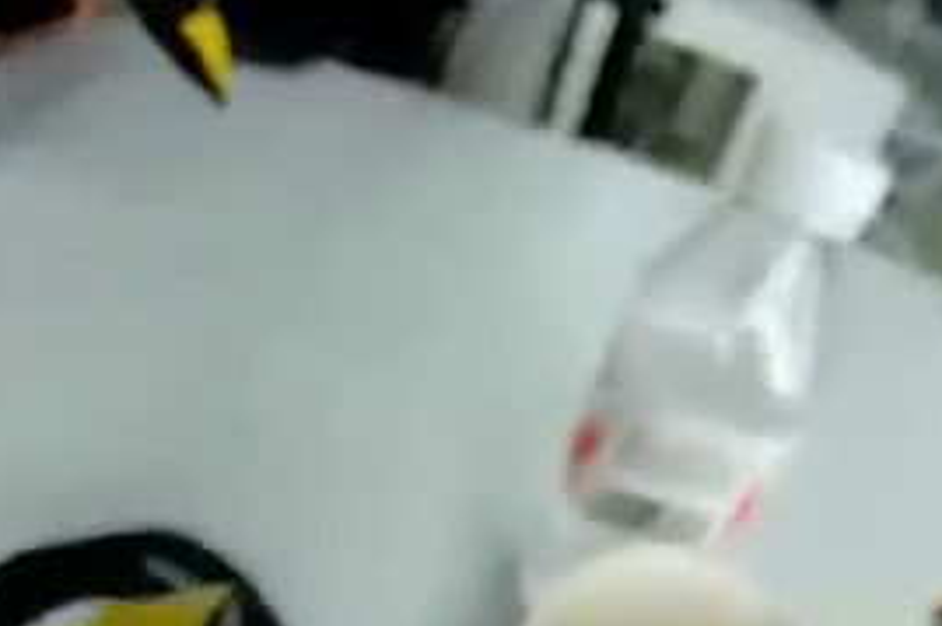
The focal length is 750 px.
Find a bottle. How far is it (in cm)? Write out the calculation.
Position in the image: (691, 424)
Edge pixels: (634, 299), (811, 376)
Span in the image = sqrt((811 - 634)**2 + (376 - 299)**2) = 193 px
Physical span ~ 4.8 cm
Distance = focal length * physical span / span in the image = 750 * 4.8 / 193 = 18.7 cm
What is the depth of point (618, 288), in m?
0.44
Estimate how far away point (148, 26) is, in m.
0.32
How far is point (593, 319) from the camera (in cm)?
39.9
